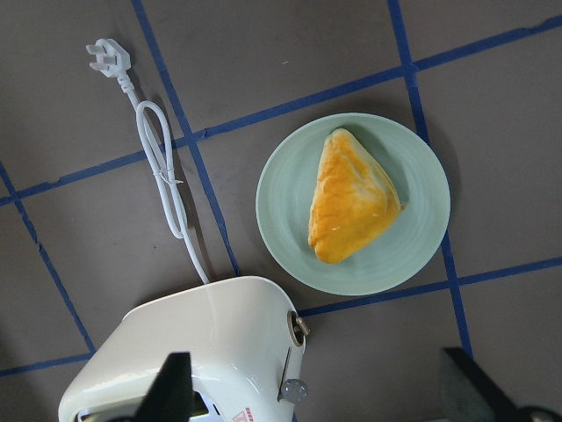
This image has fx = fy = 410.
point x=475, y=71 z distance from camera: 38.7 centimeters
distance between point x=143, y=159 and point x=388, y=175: 27.4 centimeters
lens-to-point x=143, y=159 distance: 46.4 centimeters
